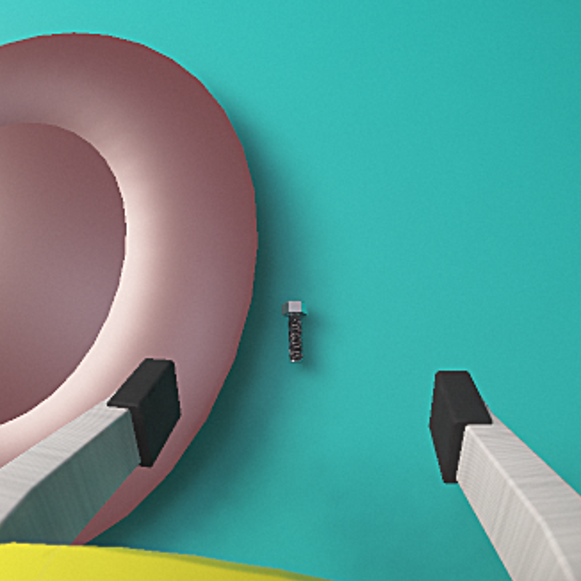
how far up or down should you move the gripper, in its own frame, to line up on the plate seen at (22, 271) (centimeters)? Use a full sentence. The gripper-frame vertical offset from the gripper line to the plate seen at (22, 271) comes out to 2.1 cm up.
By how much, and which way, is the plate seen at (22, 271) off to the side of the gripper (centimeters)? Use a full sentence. To be in line with the plate seen at (22, 271), the fingertips should slide 11.7 cm to the left.
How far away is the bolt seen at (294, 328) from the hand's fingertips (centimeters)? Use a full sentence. The separation between the fingertips and the bolt seen at (294, 328) measures 5.0 cm.
